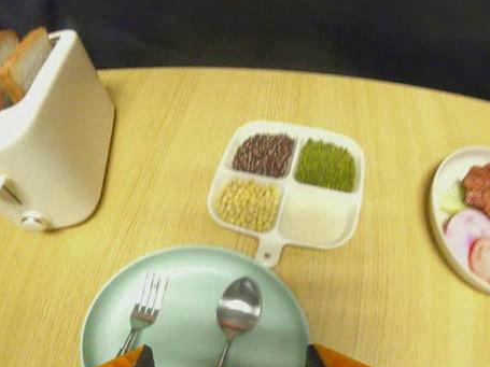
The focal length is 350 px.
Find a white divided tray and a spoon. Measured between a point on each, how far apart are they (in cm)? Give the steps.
White divided tray: at (302, 194), depth ≈ 38.7 cm
Spoon: at (239, 305), depth ≈ 32.2 cm
Gap in the image plane ≈ 14.2 cm
Depth gap = 38.7 − 32.2 = 6.5 cm
Straight-line distance = √(gap in the image plane² + depth gap²) = √(14.2² + 6.5²) = 15.6 cm
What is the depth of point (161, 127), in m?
0.490
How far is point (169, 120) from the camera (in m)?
0.498
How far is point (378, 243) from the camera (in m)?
0.359
